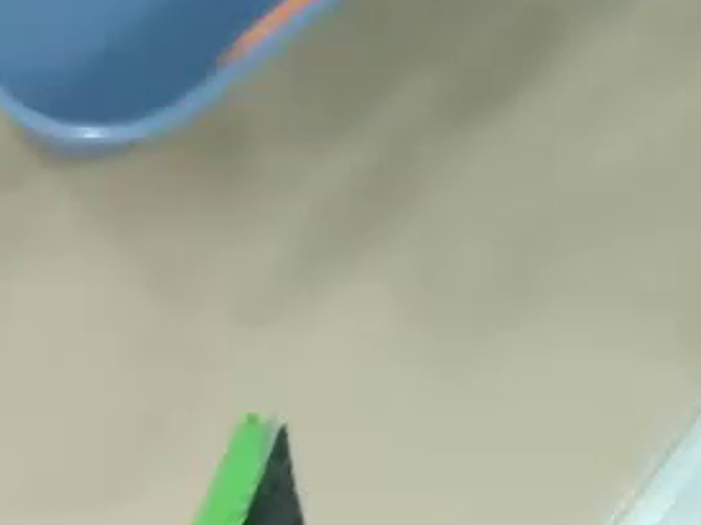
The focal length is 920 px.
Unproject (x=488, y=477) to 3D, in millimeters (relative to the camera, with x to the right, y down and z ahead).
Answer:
(52, 85, 356)

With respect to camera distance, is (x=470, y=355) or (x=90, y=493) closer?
(x=90, y=493)

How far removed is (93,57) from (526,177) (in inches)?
6.85

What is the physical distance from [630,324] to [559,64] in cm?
11.4

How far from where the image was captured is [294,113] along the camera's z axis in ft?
1.10

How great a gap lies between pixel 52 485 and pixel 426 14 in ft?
0.74

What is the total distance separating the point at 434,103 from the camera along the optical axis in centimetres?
35.2

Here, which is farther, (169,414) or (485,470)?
(485,470)

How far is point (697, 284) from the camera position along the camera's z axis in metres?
0.39

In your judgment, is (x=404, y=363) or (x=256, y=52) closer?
(x=256, y=52)

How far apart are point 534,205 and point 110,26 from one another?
17.8 centimetres

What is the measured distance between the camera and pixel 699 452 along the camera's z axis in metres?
0.57

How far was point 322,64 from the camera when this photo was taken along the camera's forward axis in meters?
0.34

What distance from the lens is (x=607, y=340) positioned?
375 millimetres

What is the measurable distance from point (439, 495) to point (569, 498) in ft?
0.19

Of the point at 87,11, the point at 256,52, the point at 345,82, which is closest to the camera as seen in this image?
the point at 256,52

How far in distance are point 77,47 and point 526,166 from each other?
0.18 meters

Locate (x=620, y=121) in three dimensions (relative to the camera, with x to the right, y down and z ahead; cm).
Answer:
(11.5, -6.0, 37.9)

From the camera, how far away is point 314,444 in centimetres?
33.4

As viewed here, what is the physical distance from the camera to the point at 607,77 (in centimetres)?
37.7

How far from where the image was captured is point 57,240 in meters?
0.31

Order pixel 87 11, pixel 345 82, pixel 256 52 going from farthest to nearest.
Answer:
pixel 345 82
pixel 87 11
pixel 256 52

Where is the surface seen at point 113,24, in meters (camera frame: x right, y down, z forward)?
(-0.085, -0.081, 0.310)
